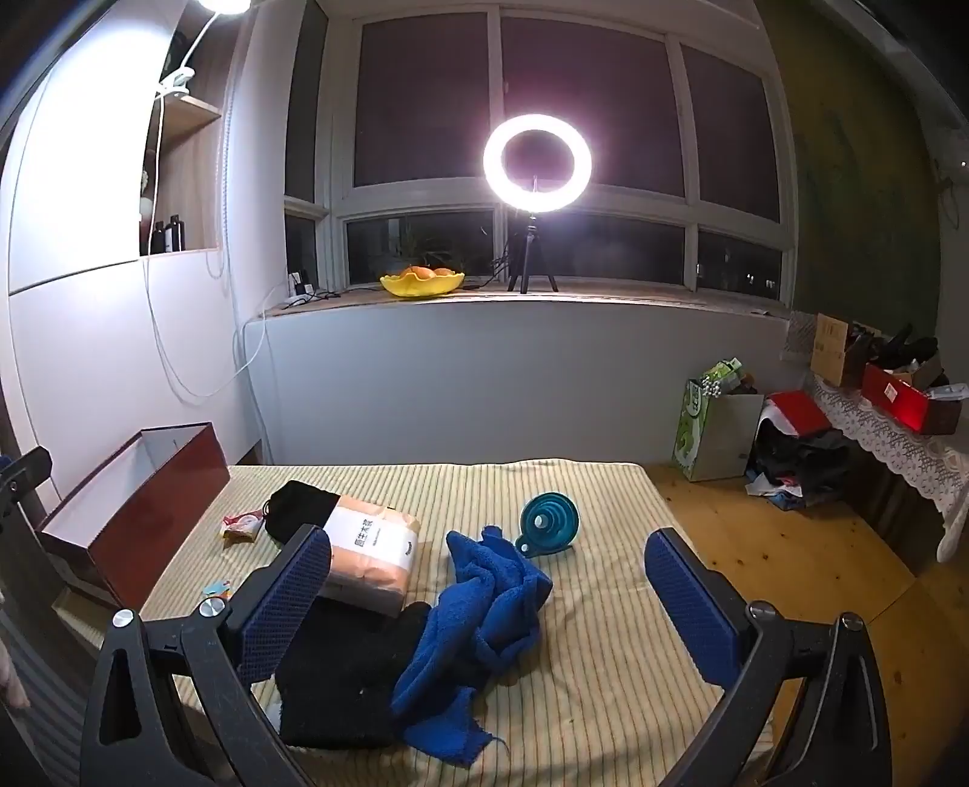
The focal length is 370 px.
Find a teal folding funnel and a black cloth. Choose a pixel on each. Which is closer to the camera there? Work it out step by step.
Teal folding funnel: at (548, 521), depth ≈ 39.4 cm
Black cloth: at (346, 684), depth ≈ 19.4 cm
Comparison: 19.4 < 39.4
Answer: black cloth
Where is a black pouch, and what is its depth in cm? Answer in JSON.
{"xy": [297, 509], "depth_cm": 39.5}
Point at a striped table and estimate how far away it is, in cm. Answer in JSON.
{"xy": [606, 666], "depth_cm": 23.7}
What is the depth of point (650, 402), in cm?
88.7
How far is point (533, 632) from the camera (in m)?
0.24
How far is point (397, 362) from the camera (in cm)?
83.1
